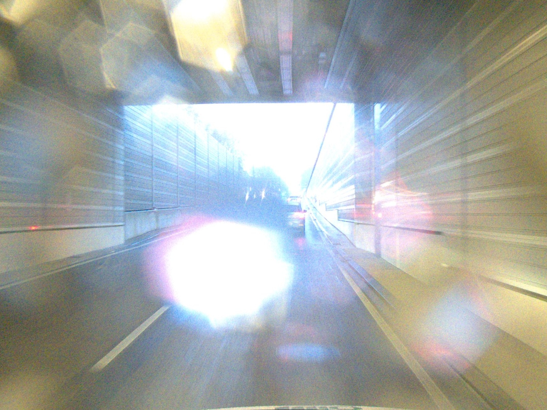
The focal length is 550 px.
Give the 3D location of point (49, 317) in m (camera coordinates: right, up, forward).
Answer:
(-2.91, -1.39, 7.26)

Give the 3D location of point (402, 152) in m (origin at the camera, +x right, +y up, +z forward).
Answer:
(2.95, 1.15, 12.55)

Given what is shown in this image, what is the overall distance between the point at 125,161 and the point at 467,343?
1538cm

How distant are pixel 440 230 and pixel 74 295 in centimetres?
621

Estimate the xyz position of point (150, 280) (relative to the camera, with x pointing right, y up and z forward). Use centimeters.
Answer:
(-236, -139, 1069)

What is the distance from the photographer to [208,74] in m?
15.9

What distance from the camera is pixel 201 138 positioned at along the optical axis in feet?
119

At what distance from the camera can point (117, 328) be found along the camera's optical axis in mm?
6678

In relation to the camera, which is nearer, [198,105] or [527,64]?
[527,64]

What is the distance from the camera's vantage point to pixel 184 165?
3117cm

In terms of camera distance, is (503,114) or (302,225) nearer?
(503,114)

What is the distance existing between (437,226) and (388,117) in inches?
213

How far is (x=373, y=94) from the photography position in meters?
16.7

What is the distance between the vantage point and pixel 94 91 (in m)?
16.5

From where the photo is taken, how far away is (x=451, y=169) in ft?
28.9

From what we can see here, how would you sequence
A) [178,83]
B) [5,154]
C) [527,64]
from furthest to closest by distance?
[178,83] > [5,154] > [527,64]

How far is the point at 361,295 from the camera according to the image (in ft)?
30.5

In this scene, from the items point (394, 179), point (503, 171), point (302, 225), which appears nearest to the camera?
point (503, 171)

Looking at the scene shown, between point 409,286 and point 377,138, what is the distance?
719 cm

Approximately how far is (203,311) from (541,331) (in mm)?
4265

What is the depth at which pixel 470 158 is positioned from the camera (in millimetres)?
7797

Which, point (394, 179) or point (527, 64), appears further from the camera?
point (394, 179)

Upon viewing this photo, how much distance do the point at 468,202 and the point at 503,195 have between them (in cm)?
129
